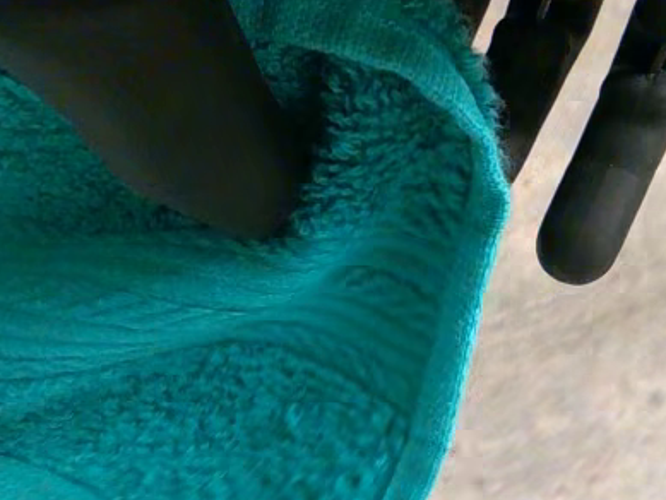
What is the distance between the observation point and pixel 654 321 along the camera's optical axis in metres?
0.620

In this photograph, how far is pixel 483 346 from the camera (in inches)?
26.86

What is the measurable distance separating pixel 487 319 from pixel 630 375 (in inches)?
5.81

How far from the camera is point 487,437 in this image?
662 mm

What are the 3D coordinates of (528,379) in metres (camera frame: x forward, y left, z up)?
(0.658, -0.194, -0.128)

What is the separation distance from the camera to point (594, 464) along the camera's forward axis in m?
0.614

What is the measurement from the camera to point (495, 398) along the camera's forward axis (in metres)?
0.667

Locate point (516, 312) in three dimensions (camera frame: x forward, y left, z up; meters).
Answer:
(0.678, -0.187, -0.064)

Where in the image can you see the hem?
[416, 422]

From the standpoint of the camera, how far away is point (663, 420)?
598 millimetres

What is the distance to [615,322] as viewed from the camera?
635mm

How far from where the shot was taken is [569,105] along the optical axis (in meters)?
0.700
